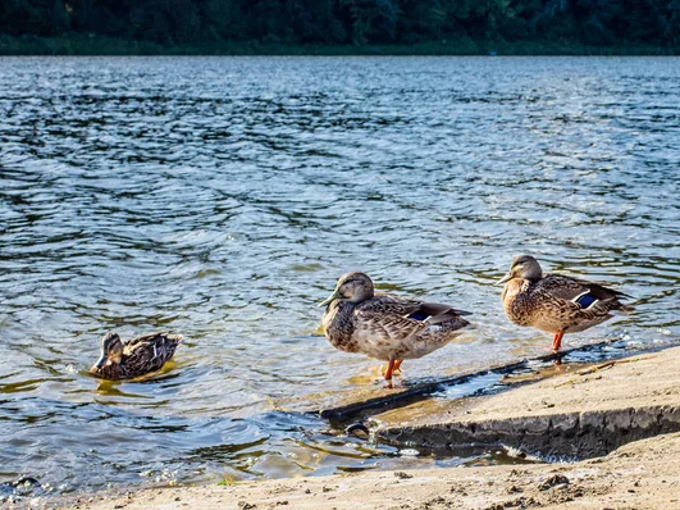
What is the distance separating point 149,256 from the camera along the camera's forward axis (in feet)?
50.3

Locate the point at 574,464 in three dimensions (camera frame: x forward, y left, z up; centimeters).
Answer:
(605, -140, -125)

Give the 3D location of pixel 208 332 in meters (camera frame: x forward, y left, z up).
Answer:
(11.32, 1.48, -0.87)

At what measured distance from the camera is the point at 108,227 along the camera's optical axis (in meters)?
17.7

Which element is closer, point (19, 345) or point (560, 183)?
point (19, 345)

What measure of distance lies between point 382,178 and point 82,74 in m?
47.8

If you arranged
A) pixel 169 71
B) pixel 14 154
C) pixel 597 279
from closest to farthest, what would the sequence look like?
pixel 597 279, pixel 14 154, pixel 169 71

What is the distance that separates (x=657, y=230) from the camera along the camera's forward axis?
16616 mm

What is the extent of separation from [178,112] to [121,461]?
3486 centimetres

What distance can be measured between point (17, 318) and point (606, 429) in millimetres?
7489

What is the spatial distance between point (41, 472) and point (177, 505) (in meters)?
1.72

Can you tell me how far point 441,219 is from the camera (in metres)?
18.0

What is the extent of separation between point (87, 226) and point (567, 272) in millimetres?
8679

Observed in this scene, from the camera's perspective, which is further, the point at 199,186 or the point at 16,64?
the point at 16,64

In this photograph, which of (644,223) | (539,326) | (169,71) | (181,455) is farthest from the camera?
(169,71)

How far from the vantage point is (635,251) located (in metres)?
15.0

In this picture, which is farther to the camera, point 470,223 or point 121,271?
point 470,223

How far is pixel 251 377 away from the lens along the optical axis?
381 inches

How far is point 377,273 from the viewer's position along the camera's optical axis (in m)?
13.9

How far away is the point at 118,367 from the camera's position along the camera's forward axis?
377 inches

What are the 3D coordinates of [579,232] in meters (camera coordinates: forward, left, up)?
(16.50, -3.91, 0.37)

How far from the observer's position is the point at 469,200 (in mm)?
19981

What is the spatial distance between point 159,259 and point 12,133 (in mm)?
19037
